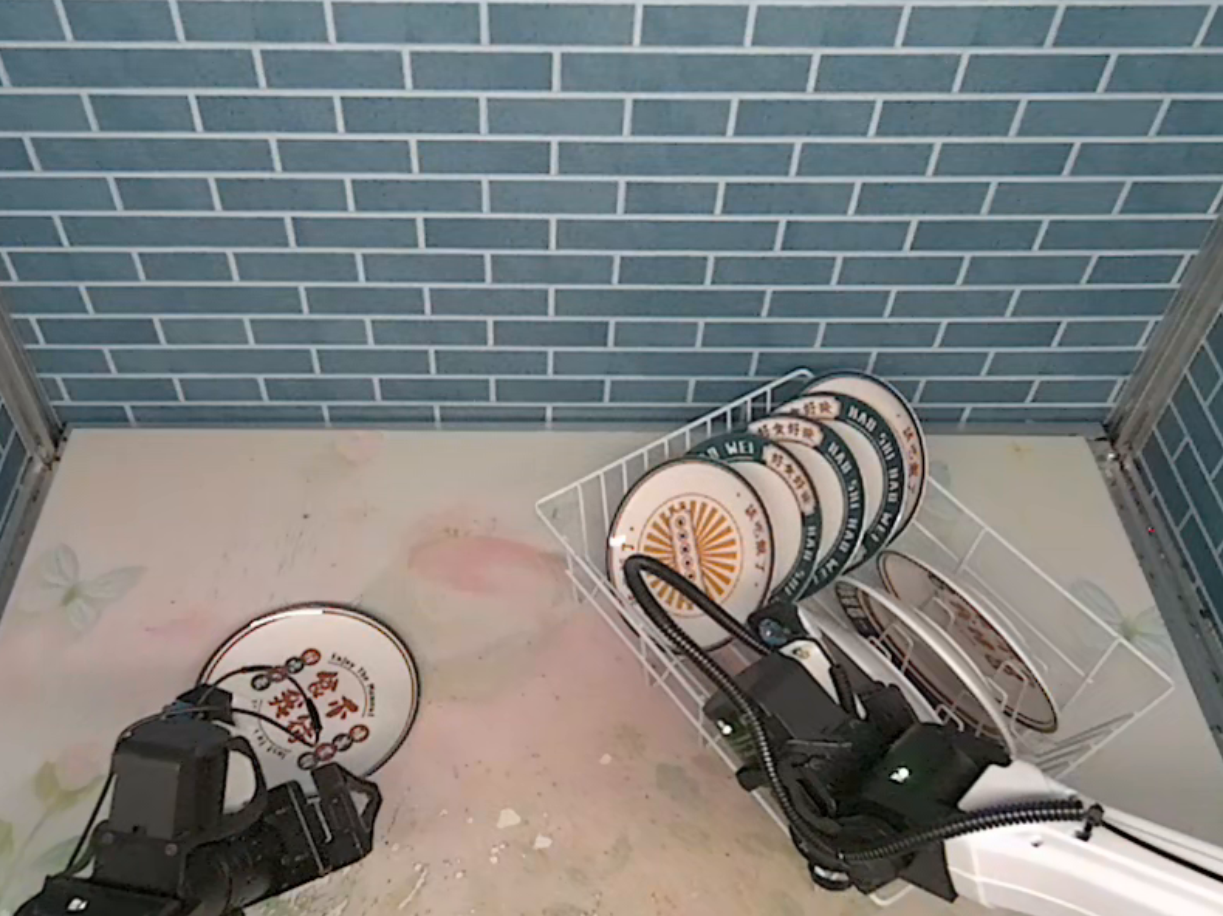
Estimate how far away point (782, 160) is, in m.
1.022
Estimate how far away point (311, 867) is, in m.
0.734
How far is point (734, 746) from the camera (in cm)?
67.0
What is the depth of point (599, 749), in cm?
99.3
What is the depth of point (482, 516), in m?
1.156
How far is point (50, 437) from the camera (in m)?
1.253
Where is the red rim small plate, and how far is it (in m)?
(909, 430), 1.029 m
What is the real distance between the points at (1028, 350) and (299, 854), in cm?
89.9
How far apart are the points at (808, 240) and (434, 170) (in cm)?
35.9
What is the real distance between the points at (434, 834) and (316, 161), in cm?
60.0
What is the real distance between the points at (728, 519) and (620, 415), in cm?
29.2
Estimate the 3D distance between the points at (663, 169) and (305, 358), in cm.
42.4
